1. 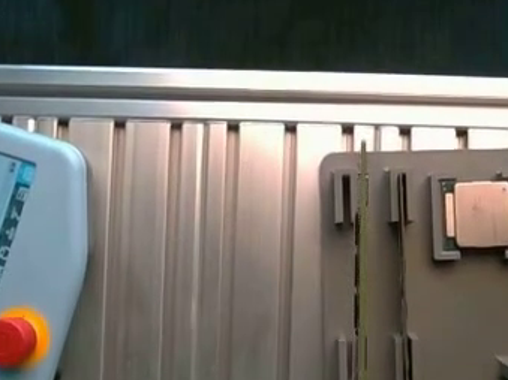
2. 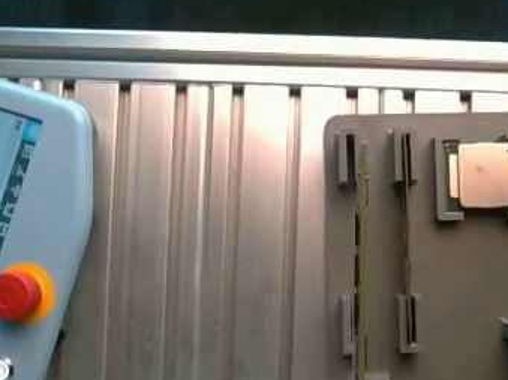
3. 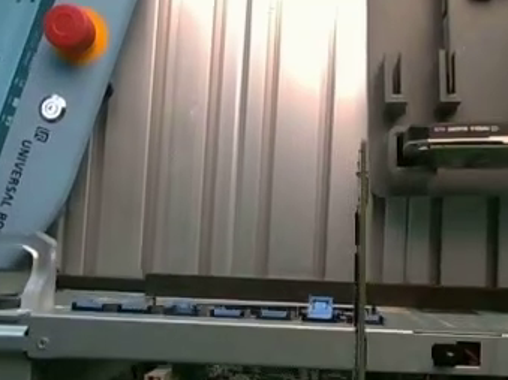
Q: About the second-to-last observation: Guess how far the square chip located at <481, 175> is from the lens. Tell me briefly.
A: It's about 14.7 inches away.
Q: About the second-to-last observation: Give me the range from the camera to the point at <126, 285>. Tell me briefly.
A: I'd say 16.4 inches.
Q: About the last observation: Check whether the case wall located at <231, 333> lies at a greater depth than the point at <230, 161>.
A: No.
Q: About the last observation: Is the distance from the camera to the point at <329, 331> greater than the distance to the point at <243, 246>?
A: No.
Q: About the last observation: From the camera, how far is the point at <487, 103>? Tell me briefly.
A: It's 15.5 inches away.
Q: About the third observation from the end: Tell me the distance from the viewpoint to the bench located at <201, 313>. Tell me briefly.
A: Depth: 16.1 inches.
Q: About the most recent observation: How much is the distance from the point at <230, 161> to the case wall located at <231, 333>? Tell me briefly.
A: My estimate is 7.8 inches.
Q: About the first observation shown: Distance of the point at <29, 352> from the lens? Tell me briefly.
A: Somewhere near 14.4 inches.
